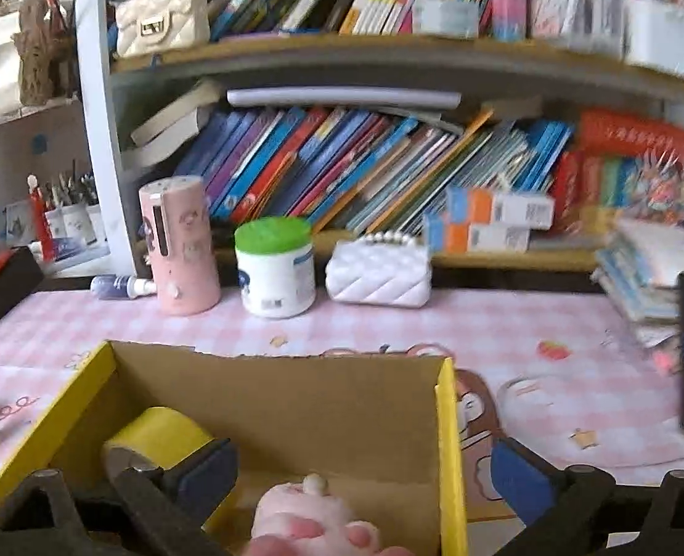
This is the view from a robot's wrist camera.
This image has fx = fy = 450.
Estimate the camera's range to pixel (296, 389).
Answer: The camera is 0.288 m from pixel (296, 389).
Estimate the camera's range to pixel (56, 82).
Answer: The camera is 0.595 m from pixel (56, 82).
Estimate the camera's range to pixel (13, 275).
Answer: The camera is 0.625 m from pixel (13, 275).
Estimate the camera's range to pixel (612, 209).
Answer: The camera is 0.659 m from pixel (612, 209).
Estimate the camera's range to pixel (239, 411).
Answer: The camera is 0.302 m from pixel (239, 411).
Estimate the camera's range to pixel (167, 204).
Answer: The camera is 0.499 m from pixel (167, 204).
